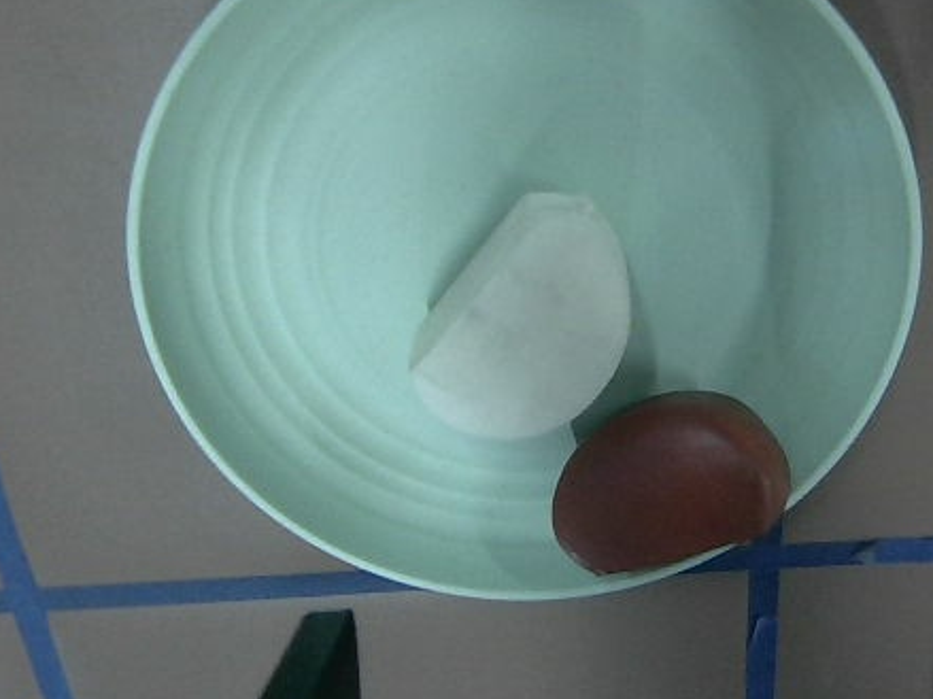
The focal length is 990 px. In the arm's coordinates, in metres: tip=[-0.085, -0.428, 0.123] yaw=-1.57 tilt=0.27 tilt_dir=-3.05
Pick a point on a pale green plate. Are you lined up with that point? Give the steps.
Pale green plate: at (466, 45)
Going straight down, the gripper lands at: (606, 384)
Gap right in the image: about -0.032 m
Gap up in the image: about 0.077 m
Image right, in the arm's axes = (cos(yaw), sin(yaw)) = (cos(-1.57), sin(-1.57)) = (0.001, -1.000)
Image up, in the arm's axes = (-sin(yaw), cos(yaw)) = (1.000, 0.001)
Move = gap right * image right + gap up * image up = -0.032 * (0.001, -1.000) + 0.077 * (1.000, 0.001) = (0.077, 0.032) m
Target = tip + move = (-0.085, -0.428) + (0.077, 0.032) = (-0.008, -0.396) m
Length of the move = sqrt(0.077^2 + 0.032^2) = 0.083 m
Lined up (within 0.02 m)? 0.083 >= 0.02, so no
